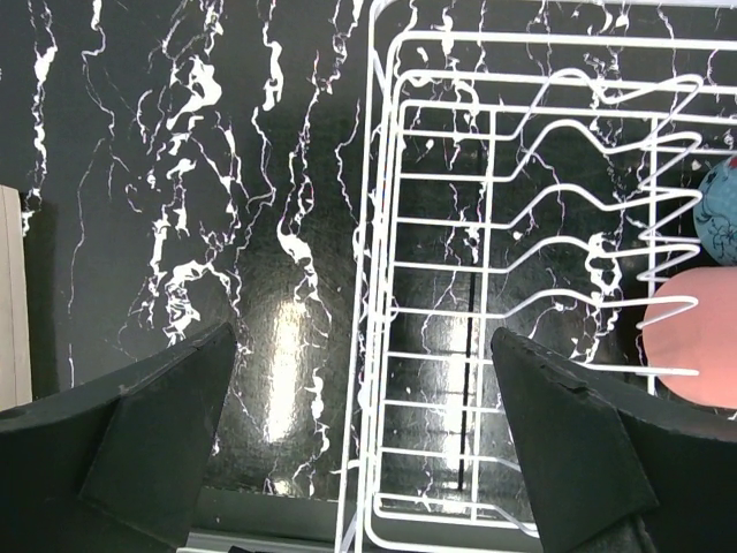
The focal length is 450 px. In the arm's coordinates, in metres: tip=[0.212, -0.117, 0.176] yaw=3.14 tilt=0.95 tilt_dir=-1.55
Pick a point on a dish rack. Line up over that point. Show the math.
Dish rack: at (531, 108)
Spot straight below the gripper: (373, 327)
Gap right in the picture ≈ 0.097 m
Gap up in the picture ≈ 0.136 m
Picture right, in the arm's axes = (cos(yaw), sin(yaw)) = (cos(3.14), sin(3.14)) = (-1.000, 0.002)
Picture up, in the arm's axes = (-sin(yaw), cos(yaw)) = (-0.002, -1.000)
Move = gap right × picture right + gap up × picture up = 0.097 × (-1.000, 0.002) + 0.136 × (-0.002, -1.000) = (-0.097, -0.136) m
Target = tip + move = (0.212, -0.117) + (-0.097, -0.136) = (0.115, -0.253) m
Length of the move = √((-0.097)² + (-0.136)²) = 0.167 m
Already lined up (within 0.02 m)? 0.167 ≥ 0.02, so no
